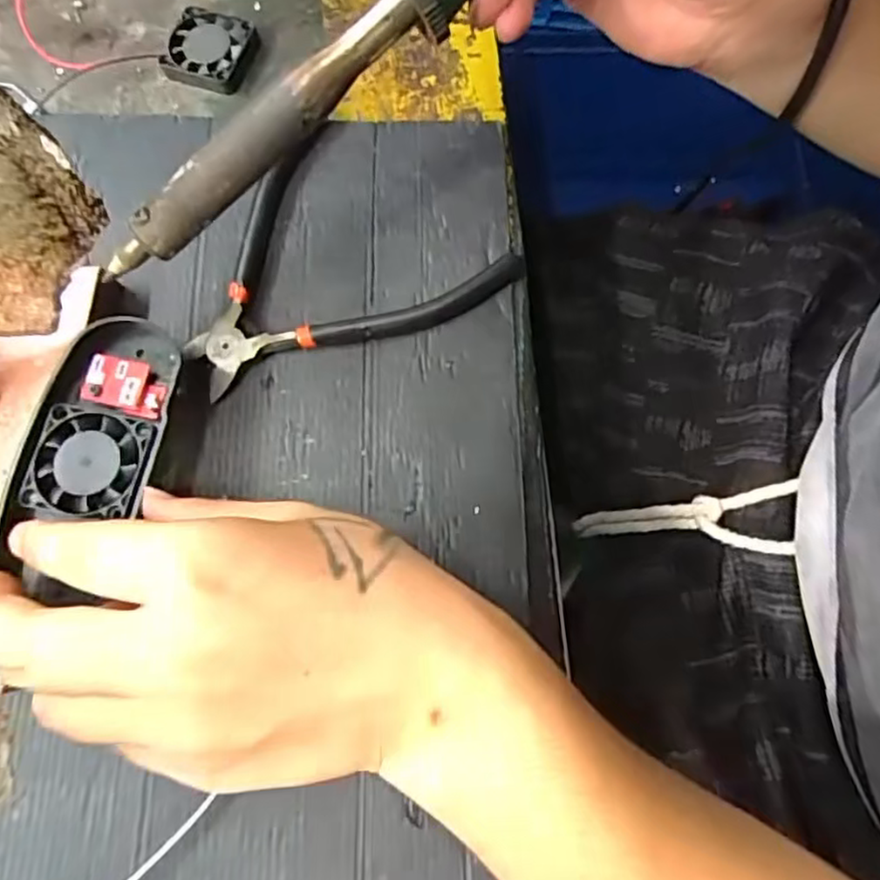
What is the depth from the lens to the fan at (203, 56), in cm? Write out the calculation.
Edges: (168, 37), (252, 62)
Physical span parallel to the image plane ≈ 4.6 cm
Span in pixels = √((252 - 168)² + (62 - 37)²) = 88 px
Focal length ≈ 690 px
Distance = focal length · physical span / span in pixels = 690 · 4.6 / 88 = 36.1 cm
